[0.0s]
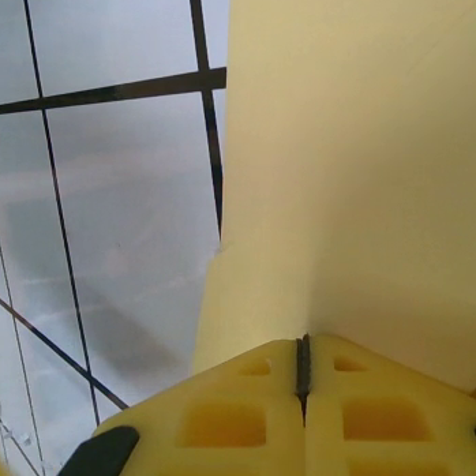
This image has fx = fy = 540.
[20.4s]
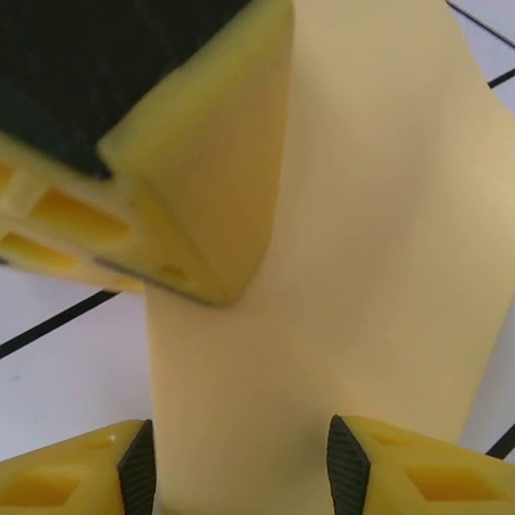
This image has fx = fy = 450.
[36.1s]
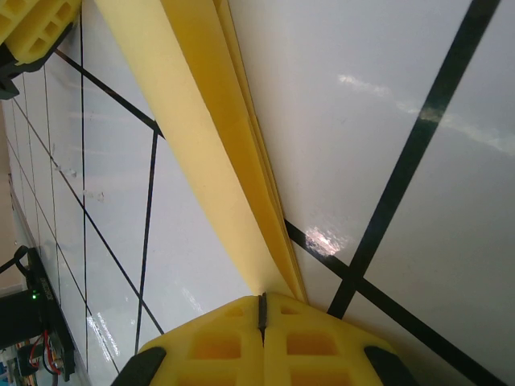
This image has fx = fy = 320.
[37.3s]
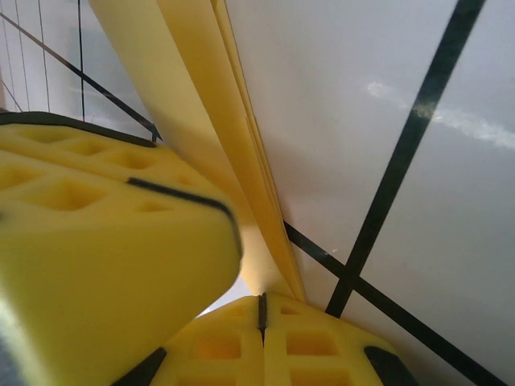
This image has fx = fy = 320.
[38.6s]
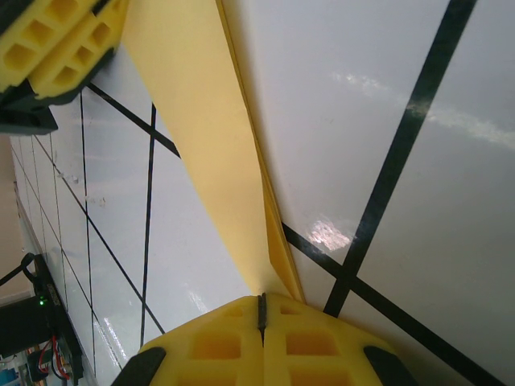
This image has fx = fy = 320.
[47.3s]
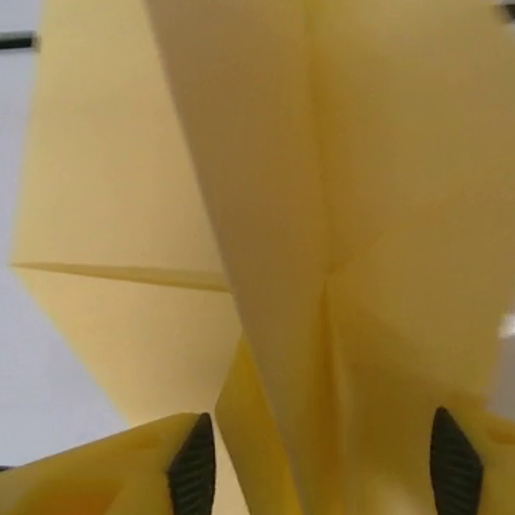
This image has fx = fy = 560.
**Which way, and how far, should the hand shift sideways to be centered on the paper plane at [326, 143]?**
Right 0.1 centimetres.

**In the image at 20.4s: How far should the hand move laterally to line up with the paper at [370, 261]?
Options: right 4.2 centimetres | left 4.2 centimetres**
right 4.2 centimetres

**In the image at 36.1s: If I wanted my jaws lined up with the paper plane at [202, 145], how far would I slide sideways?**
Left 1.7 centimetres.

